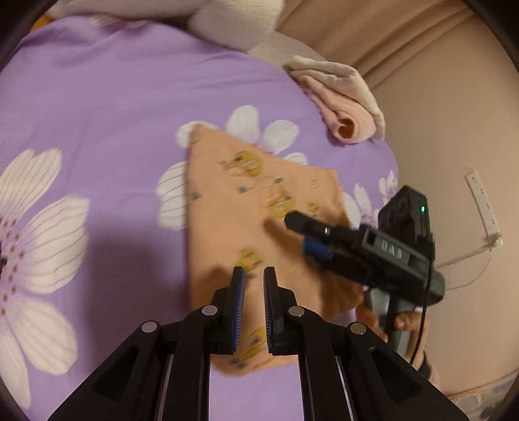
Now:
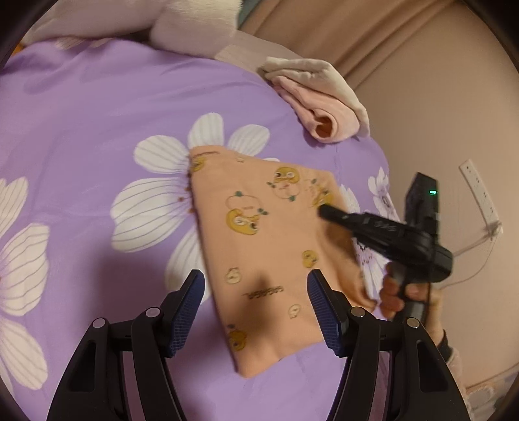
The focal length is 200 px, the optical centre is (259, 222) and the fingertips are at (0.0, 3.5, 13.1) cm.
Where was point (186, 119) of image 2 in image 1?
[225, 109]
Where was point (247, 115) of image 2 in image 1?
[279, 110]
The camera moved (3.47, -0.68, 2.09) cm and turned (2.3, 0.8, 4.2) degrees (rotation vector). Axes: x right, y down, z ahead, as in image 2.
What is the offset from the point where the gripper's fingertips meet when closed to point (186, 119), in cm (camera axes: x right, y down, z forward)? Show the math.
Match in image 1: (225, 109)
Lens distortion: too large to triangulate
Depth ~ 23.8 cm
Right of the camera ~ -10.1 cm
Down from the camera ~ -14.2 cm
Offset = (right, down, depth) - fingertips = (-10.1, -14.2, 23.8) - (0.0, 3.5, 13.1) = (-10.1, -17.7, 10.7) cm
Between the fingers? no
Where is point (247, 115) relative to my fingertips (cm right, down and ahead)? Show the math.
Match in image 1: (279, 110)
Lens distortion: too large to triangulate
Depth ~ 29.4 cm
Right of the camera ~ -2.0 cm
Down from the camera ~ -17.6 cm
Offset = (right, down, depth) - fingertips = (-2.0, -17.6, 29.4) - (0.0, 3.5, 13.1) = (-2.0, -21.1, 16.3) cm
Between the fingers? no
